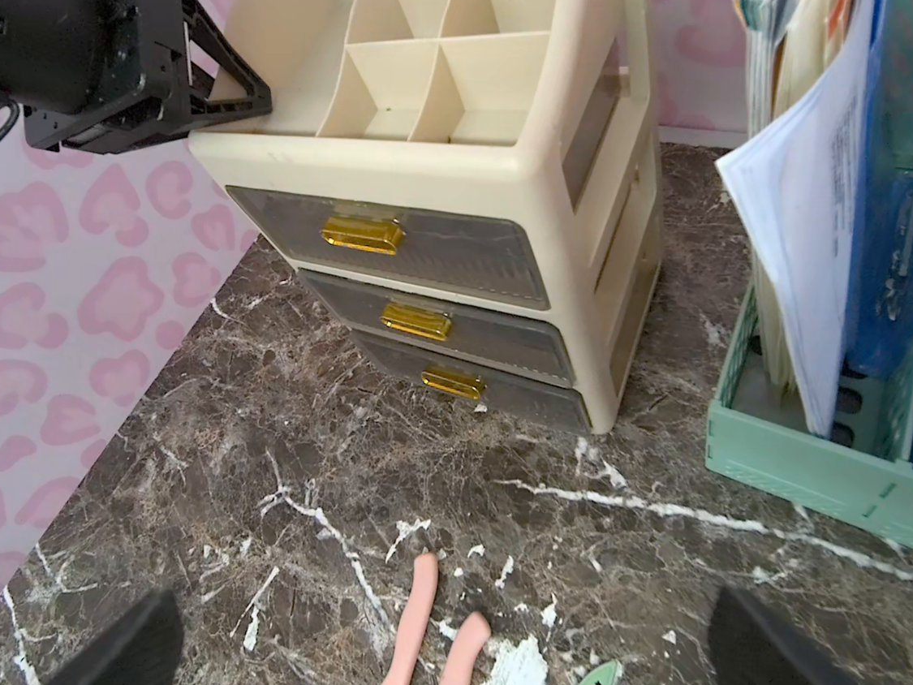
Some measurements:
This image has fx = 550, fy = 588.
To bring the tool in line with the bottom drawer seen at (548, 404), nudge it right.
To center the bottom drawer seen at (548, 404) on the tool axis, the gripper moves 7.1 cm to the right and 13.2 cm down.
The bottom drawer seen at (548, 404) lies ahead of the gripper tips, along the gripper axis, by 24.9 cm.
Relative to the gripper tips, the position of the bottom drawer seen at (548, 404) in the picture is higher.
